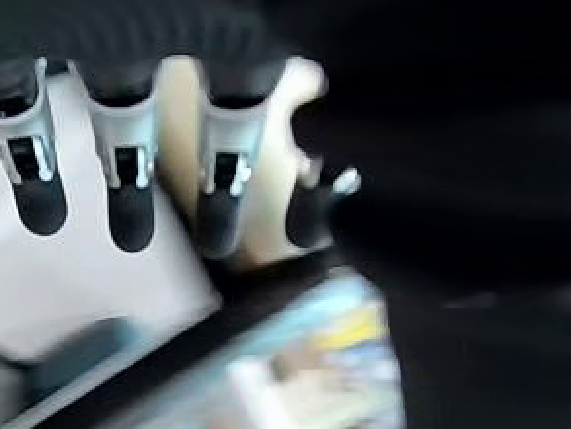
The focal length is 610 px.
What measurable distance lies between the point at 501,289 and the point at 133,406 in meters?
0.25

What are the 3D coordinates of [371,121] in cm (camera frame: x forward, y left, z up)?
(7.0, -0.9, 0.9)

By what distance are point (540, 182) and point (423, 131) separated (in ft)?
0.04

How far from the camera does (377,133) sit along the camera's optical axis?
2.75 inches

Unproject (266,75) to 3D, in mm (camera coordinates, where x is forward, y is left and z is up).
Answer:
(147, 5, 30)

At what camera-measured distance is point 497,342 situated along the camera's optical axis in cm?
5.7

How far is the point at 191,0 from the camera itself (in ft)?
0.31

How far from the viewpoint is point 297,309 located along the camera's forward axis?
0.27 m

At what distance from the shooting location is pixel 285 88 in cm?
28.7

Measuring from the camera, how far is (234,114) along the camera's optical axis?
165 mm

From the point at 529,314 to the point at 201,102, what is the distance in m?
0.13

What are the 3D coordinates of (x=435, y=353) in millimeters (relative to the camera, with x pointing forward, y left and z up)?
(63, -15, -14)

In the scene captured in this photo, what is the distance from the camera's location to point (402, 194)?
0.217ft

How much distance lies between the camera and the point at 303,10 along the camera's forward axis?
6.9 cm

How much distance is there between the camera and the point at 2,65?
0.403 ft
